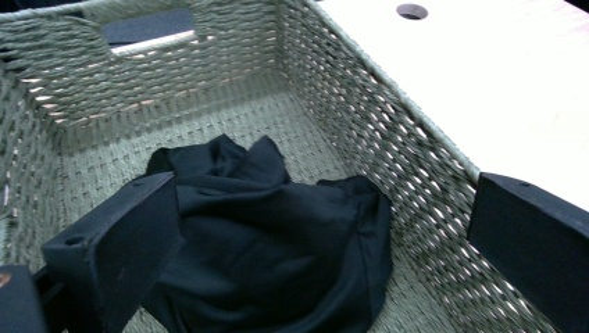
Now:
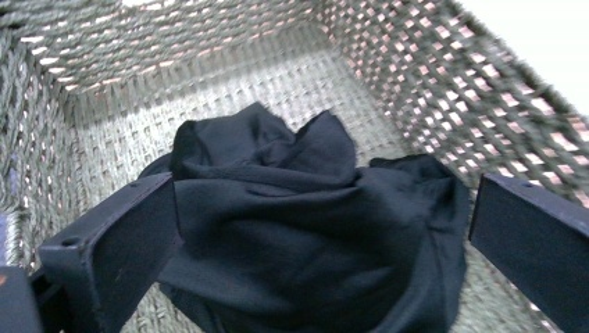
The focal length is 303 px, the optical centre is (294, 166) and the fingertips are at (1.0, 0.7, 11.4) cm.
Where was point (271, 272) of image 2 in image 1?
[217, 259]
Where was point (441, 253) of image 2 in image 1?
[365, 253]
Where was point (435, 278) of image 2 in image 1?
[361, 273]
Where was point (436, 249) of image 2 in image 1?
[362, 249]
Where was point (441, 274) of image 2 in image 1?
[365, 270]
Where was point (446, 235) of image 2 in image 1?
[371, 238]
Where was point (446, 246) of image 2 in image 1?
[370, 247]
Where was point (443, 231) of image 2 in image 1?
[368, 235]
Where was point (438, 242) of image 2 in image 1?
[363, 243]
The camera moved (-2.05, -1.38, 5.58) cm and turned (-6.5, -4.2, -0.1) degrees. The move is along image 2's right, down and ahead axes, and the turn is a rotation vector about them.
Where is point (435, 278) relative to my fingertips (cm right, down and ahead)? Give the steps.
Same point in image 1: (361, 273)
Lens distortion: small
Corrected for the turn = (361, 273) rotated by (6.5, 4.2, 0.1) degrees = (382, 237)
Disparity in x = 382 − 435 = -53 px
Pixels from centre = 382 − 294 = 88 px
Depth = (focal length × move right − pixels from centre × move ahead) / disparity = (303 × (-2.05) − 88 × 5.58) / (-53) = (-621.15 − 491.04) / (-53) = -1112.19 / (-53) = 21.0 cm
Right of the camera = (x − centre x) × depth / focal length = (435 − 294) × 21.0 / 303 = 9.8 cm
Down from the camera = (y − centre y) × depth / focal length = (278 − 166) × 21.0 / 303 = 7.8 cm
From the fingertips = (right, down, depth) − fingertips = (9.8, 7.8, 21.0) − (1.0, 0.7, 11.4) = (8.8, 7.1, 9.6) cm
Would closing now pinch that exact spot? no
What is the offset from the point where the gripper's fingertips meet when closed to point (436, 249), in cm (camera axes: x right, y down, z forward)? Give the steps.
Same point in image 1: (362, 249)
Lens distortion: small
Corrected for the turn = (362, 249) rotated by (6.5, 4.2, 0.1) degrees = (384, 214)
Disparity in x = 384 − 436 = -52 px
Pixels from centre = 384 − 294 = 90 px
Depth = (focal length × move right − pixels from centre × move ahead) / disparity = (303 × (-2.05) − 90 × 5.58) / (-52) = (-621.15 − 502.2) / (-52) = -1123.35 / (-52) = 21.6 cm
Right of the camera = (x − centre x) × depth / focal length = (436 − 294) × 21.6 / 303 = 10.1 cm
Down from the camera = (y − centre y) × depth / focal length = (249 − 166) × 21.6 / 303 = 5.9 cm
From the fingertips = (right, down, depth) − fingertips = (10.1, 5.9, 21.6) − (1.0, 0.7, 11.4) = (9.1, 5.2, 10.2) cm
Would closing now pinch that exact spot? no
